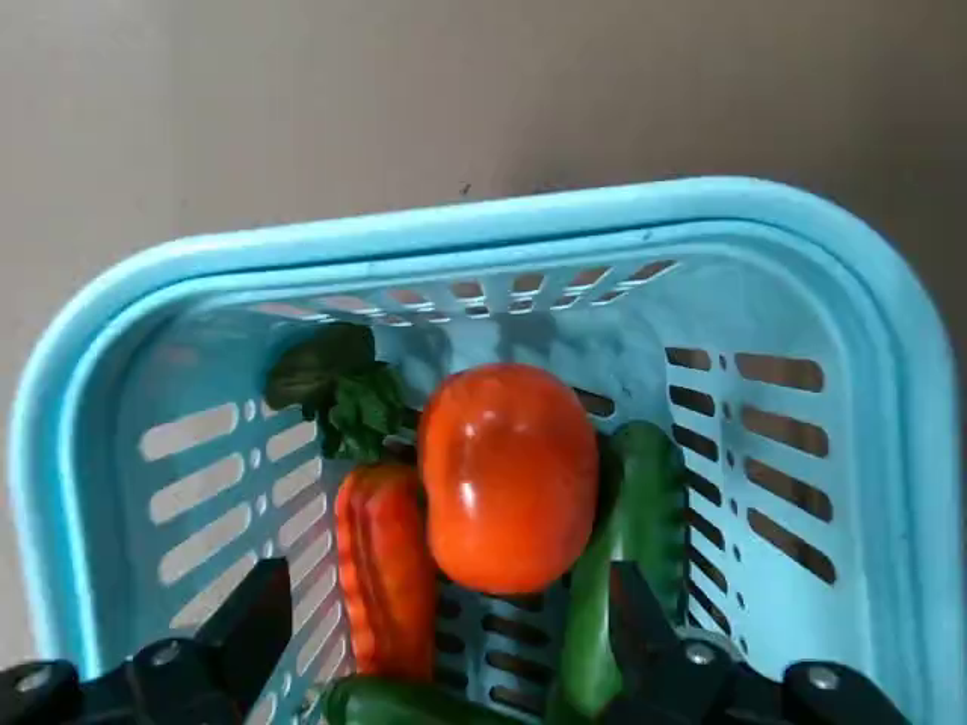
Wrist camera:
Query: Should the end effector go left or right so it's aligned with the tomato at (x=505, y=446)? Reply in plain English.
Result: Right.
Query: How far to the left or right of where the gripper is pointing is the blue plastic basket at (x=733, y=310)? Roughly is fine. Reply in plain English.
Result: Roughly 3 inches to the right for the blue plastic basket at (x=733, y=310).
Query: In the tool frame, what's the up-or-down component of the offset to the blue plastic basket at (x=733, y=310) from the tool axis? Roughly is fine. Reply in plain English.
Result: Target offset 3 inches up.
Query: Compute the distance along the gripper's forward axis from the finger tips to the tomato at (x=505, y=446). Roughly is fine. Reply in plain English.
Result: About 2 inches, forward only.
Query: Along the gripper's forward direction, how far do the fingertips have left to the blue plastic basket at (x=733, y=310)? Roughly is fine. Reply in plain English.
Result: About 1 inch, forward only.
